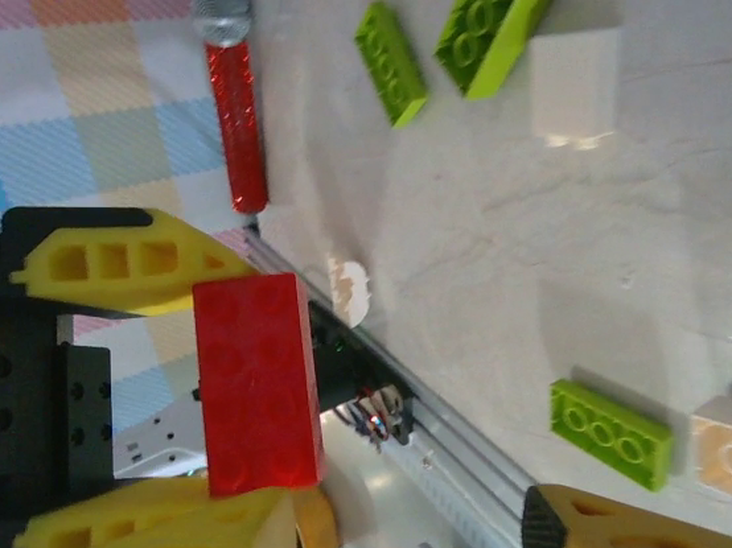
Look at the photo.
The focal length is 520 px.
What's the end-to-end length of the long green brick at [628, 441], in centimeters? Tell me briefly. 6.5 centimetres end to end.
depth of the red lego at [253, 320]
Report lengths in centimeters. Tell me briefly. I'd estimate 15.2 centimetres.
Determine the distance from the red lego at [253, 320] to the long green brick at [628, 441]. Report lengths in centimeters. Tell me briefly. My estimate is 18.9 centimetres.
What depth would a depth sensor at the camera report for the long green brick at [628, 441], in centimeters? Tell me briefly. About 24.7 centimetres from the camera.
